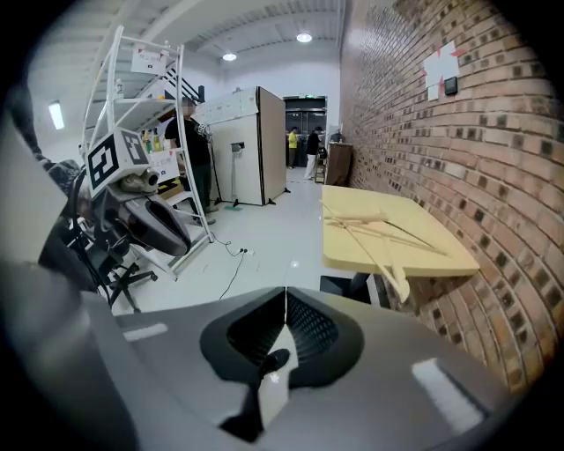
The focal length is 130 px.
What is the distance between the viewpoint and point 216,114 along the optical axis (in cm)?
158.4

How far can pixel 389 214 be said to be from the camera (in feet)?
1.42

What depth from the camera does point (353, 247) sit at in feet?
0.97

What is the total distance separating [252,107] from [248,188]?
48.87 inches

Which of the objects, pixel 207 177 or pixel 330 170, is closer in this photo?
pixel 207 177

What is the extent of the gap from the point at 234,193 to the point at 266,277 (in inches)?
67.70

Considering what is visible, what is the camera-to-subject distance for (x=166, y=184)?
100.9 cm

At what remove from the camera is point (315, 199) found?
2.41 meters

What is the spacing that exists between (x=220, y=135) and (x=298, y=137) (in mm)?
3433

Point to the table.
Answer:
(441, 250)

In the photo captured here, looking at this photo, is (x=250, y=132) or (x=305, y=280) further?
(x=250, y=132)

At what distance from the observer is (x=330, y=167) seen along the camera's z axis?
223.8cm

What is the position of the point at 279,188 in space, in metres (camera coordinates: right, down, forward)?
(-0.083, -0.691, 2.613)

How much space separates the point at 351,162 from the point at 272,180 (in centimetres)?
145.9

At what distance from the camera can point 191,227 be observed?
1.40 metres

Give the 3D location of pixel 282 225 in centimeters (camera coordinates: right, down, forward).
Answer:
(-1.9, 3.1, 168.9)

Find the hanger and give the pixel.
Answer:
(370, 226)

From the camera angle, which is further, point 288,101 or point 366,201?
point 288,101

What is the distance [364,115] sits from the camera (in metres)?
1.43
